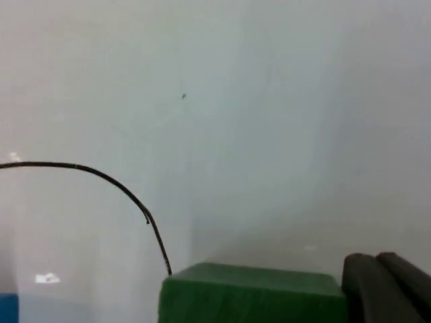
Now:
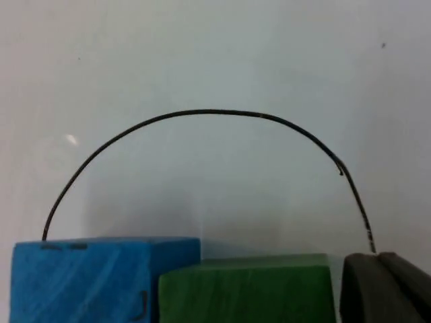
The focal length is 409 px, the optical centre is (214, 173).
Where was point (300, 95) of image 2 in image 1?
[111, 146]
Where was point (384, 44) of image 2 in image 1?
[184, 95]
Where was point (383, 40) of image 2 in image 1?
[184, 90]
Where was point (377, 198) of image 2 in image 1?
[178, 244]
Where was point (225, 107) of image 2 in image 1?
[42, 158]
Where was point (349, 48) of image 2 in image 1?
[154, 99]
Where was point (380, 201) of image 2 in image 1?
[181, 247]
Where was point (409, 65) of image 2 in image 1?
[205, 115]
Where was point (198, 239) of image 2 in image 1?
[16, 295]
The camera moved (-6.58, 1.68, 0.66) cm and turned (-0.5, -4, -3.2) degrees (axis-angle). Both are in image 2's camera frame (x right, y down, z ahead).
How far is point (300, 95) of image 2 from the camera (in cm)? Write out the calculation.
Match in image 1: (111, 146)
Lens distortion: small
Without the rotation = (111, 146) rotated by (0.5, 4, 3.2) degrees = (143, 138)
Disparity in x = 143 - 300 = -157 px
Pixels from centre = 143 - 214 = -71 px
Depth = (focal length * move right - pixels from centre * move ahead) / disparity = (409 * (-6.58) - (-71) * 0.66) / (-157) = (-2691.22 - (-46.86)) / (-157) = -2644.36 / (-157) = 16.8 cm
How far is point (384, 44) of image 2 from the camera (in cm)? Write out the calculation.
Match in image 1: (184, 95)
Lens distortion: small
Without the rotation = (184, 95) rotated by (0.5, 4, 3.2) degrees = (217, 91)
Disparity in x = 217 - 384 = -167 px
Pixels from centre = 217 - 214 = 3 px
Depth = (focal length * move right - pixels from centre * move ahead) / disparity = (409 * (-6.58) - 3 * 0.66) / (-167) = (-2691.22 - 1.98) / (-167) = -2693.2 / (-167) = 16.1 cm
